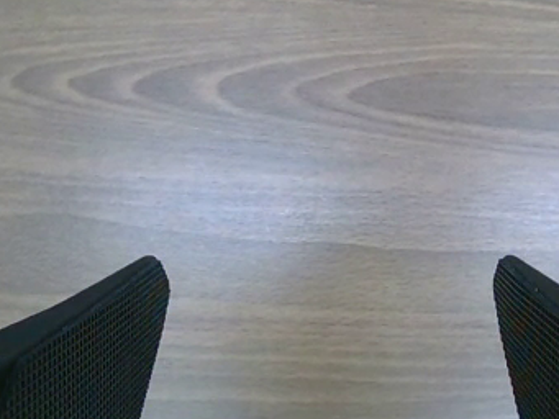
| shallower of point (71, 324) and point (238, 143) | point (71, 324) |
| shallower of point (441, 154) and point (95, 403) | point (95, 403) |
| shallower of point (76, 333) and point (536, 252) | point (76, 333) |
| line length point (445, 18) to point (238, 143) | 4.2 inches |
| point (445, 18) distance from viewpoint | 10.9 inches |
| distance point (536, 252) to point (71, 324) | 8.5 inches |
